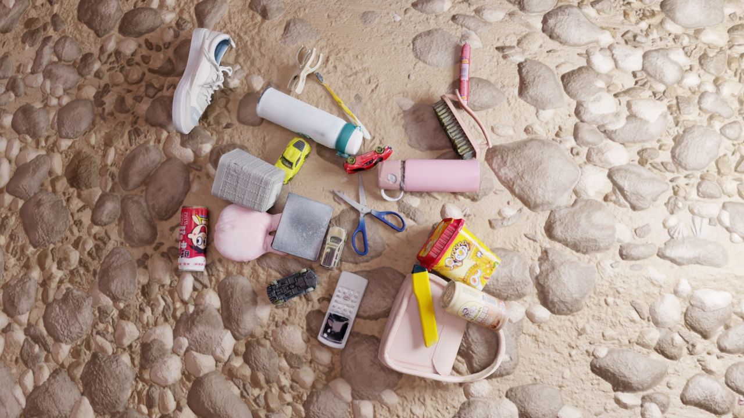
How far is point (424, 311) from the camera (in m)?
0.962
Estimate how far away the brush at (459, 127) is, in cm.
107.8
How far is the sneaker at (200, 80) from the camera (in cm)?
112.9
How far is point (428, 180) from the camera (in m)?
1.034
